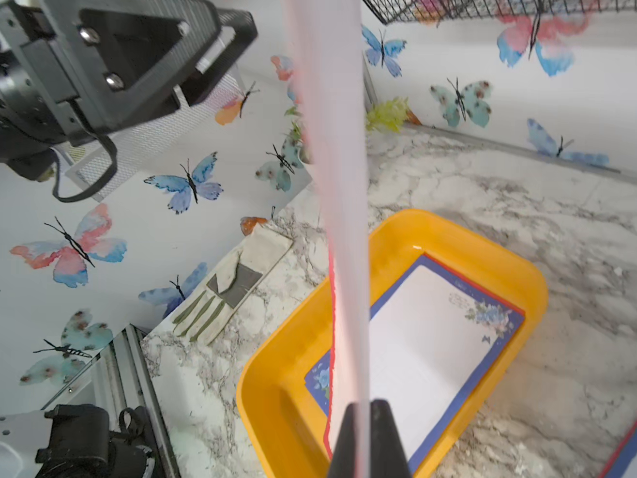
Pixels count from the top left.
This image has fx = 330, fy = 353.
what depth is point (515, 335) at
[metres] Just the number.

0.333

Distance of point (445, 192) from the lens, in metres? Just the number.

0.569

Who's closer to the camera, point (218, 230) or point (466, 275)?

point (466, 275)

